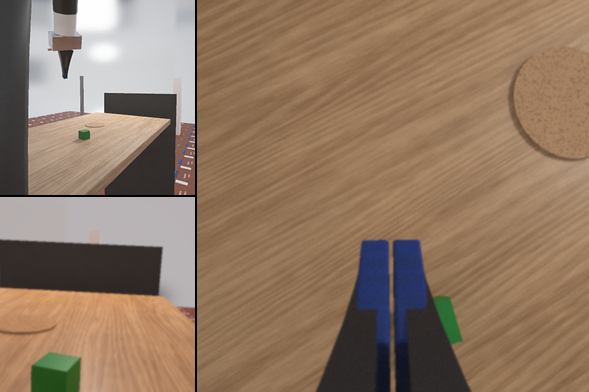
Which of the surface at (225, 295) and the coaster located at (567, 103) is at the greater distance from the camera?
The coaster located at (567, 103)
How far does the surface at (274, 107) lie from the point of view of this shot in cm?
37.2 cm
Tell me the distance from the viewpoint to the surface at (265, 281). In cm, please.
34.8 cm
